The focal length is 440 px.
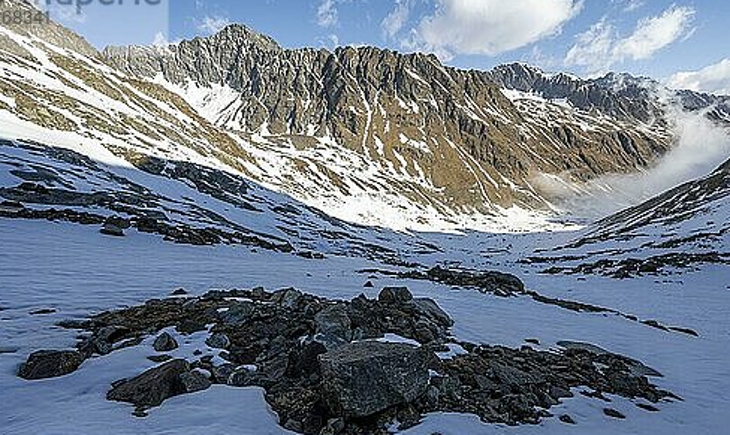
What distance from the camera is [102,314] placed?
433 inches

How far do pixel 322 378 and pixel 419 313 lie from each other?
20.9 feet

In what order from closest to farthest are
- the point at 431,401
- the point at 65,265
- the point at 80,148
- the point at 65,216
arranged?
the point at 431,401
the point at 65,265
the point at 65,216
the point at 80,148

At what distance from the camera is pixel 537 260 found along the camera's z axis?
195 ft

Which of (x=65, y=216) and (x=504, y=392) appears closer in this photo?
(x=504, y=392)

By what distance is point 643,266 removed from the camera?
35622 mm

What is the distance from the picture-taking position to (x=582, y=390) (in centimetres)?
900

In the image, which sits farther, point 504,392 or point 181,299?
point 181,299

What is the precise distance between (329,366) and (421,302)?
24.5 feet

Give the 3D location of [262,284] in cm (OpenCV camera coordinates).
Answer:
(-394, 262, 1752)

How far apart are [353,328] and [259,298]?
4.47 meters

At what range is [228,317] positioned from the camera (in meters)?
11.0

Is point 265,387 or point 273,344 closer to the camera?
point 265,387

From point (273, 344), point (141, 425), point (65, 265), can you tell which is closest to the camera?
point (141, 425)

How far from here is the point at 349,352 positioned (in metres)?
7.22

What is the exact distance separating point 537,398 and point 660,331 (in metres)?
11.9

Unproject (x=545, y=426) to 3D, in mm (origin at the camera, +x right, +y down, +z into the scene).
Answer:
(2968, 3441, 7139)

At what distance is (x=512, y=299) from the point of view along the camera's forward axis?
20437mm

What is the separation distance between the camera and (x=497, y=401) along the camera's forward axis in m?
7.65

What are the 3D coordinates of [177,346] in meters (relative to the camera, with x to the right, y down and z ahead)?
(-3.72, 2.57, 9.11)

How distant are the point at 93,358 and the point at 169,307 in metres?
3.74

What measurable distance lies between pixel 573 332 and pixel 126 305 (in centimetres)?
1376

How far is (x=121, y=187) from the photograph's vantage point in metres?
42.7
